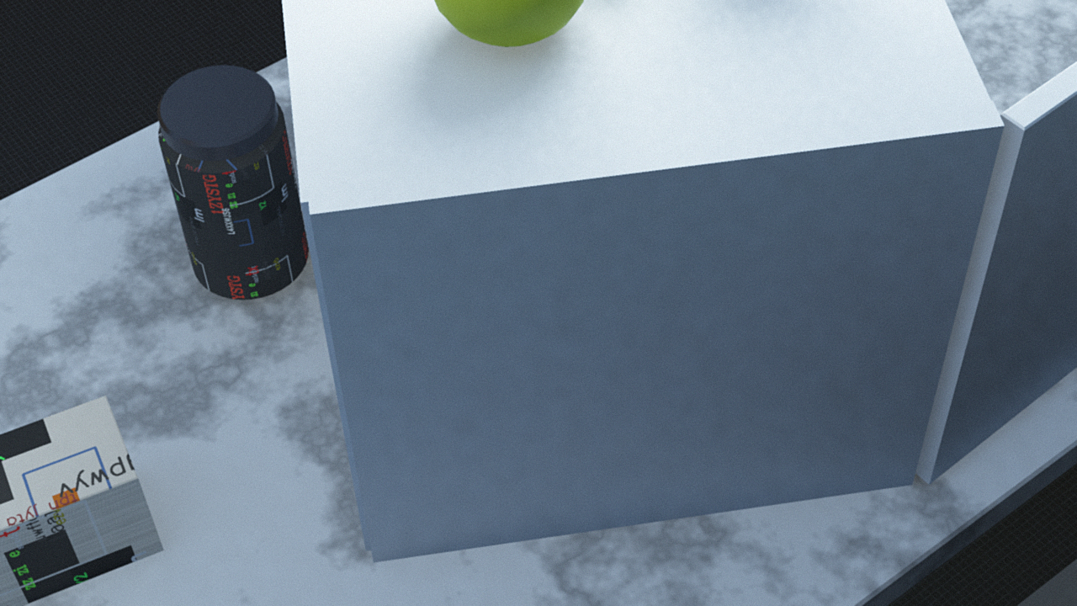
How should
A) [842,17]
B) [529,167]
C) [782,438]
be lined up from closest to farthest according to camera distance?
[529,167]
[842,17]
[782,438]

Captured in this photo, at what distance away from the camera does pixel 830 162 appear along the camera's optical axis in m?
0.786

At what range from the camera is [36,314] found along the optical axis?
1.105 m

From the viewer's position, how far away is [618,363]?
876 millimetres

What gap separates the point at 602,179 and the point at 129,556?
1.269ft

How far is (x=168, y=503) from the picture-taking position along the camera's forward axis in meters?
1.011

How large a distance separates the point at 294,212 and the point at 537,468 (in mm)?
253

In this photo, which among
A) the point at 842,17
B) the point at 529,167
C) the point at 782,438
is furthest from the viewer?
the point at 782,438

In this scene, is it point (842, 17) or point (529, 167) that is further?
point (842, 17)

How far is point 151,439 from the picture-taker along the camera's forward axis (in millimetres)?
1041

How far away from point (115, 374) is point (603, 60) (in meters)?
0.417

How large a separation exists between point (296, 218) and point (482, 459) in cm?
24.3

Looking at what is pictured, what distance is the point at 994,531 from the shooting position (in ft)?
6.835

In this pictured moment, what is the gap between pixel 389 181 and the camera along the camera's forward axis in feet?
2.530

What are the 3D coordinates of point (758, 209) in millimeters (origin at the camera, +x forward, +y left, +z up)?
(803, -101, 43)

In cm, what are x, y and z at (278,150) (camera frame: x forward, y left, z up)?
(103.0, 15.4, 9.0)

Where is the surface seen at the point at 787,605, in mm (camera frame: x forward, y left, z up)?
(960, -137, -167)

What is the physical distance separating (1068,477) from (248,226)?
1381 mm

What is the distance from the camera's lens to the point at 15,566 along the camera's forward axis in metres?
0.941

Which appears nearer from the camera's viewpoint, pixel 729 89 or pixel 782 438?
pixel 729 89

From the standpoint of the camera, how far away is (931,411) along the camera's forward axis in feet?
3.126

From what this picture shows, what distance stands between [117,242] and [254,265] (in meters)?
0.121

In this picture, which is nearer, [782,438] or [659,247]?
[659,247]
